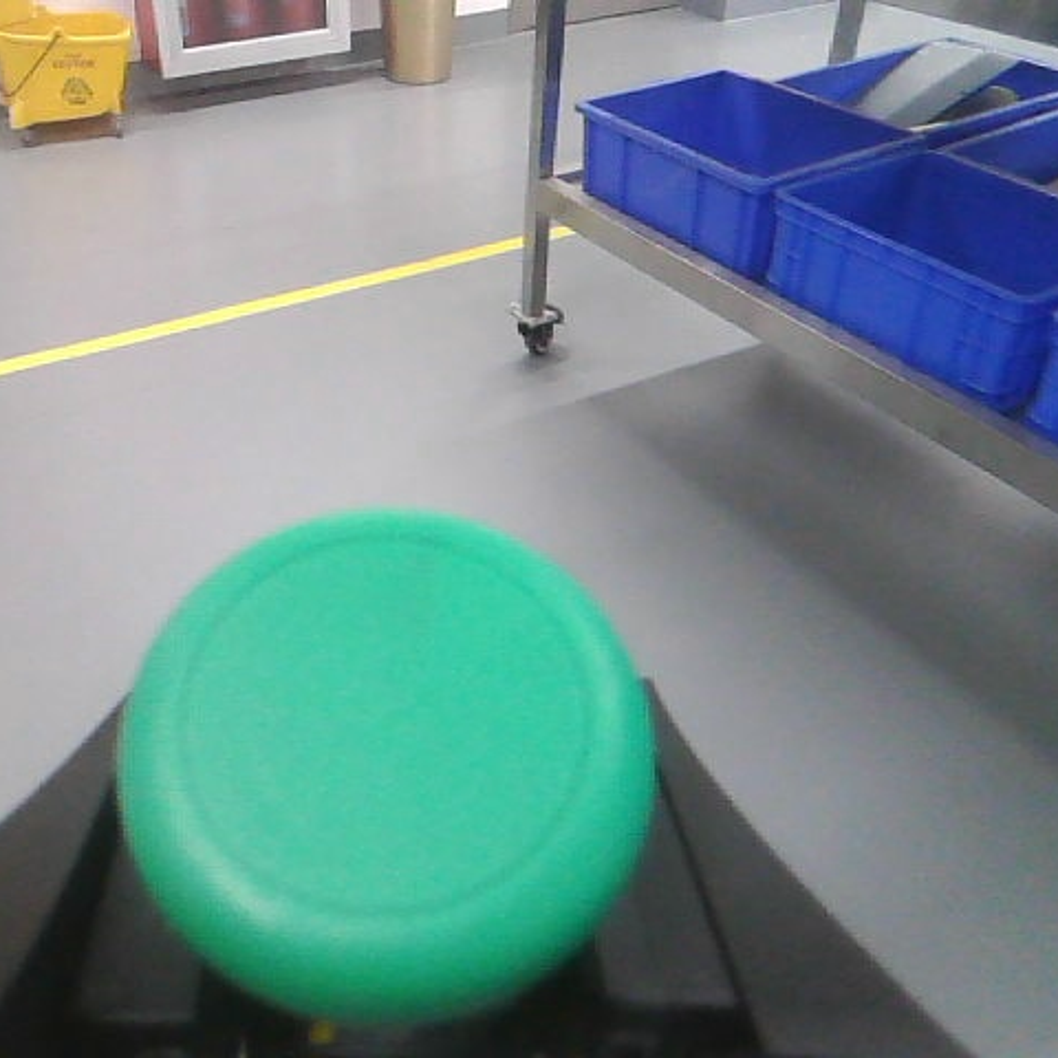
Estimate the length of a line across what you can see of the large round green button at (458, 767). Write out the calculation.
Real size ≈ 4.0 cm
Edges: (120, 767), (651, 767)
Size in pixels = 651 - 120 = 531 px
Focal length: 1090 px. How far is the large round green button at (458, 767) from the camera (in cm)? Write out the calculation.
Distance from the camera = focal length × real size / size in pixels = 1090 × 4.0 / 531 = 8.2 cm
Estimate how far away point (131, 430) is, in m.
2.053
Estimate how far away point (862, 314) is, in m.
1.495
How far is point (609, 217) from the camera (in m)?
1.885
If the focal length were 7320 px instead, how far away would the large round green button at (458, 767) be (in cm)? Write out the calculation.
Distance from the camera = focal length × real size / size in pixels = 7320 × 4.0 / 531 = 55.1 cm
